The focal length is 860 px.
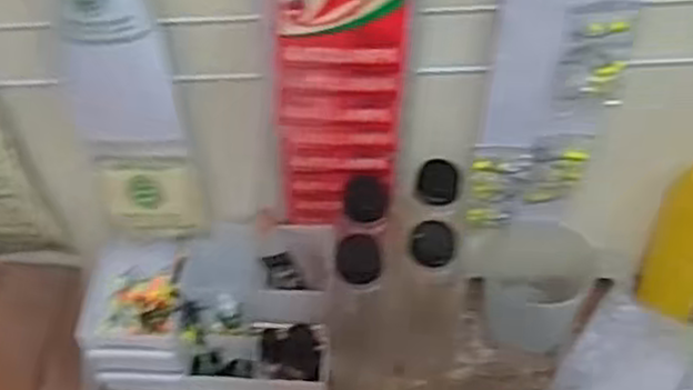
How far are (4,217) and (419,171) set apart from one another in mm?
394

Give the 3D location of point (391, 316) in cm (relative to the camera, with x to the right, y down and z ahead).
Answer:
(4.2, 11.6, 80.6)

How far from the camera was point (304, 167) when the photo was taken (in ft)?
2.544

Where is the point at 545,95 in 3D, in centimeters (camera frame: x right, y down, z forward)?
(15.9, -7.8, 71.1)

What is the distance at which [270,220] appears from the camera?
844 mm

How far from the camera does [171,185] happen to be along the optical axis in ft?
2.605

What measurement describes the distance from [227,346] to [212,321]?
0.100 ft

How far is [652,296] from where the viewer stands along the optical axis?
0.853m

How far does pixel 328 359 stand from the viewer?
82.5 cm

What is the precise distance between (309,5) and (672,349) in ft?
1.556

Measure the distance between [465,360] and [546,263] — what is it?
0.407ft

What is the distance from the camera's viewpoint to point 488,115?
0.742m

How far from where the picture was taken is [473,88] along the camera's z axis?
0.712 meters

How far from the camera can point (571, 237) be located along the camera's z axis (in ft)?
2.741

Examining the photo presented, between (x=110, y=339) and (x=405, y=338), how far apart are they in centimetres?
28.1

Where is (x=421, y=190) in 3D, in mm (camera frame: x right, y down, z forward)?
(66, -2, 780)

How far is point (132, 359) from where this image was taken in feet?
2.588

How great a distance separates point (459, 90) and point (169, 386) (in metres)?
0.402
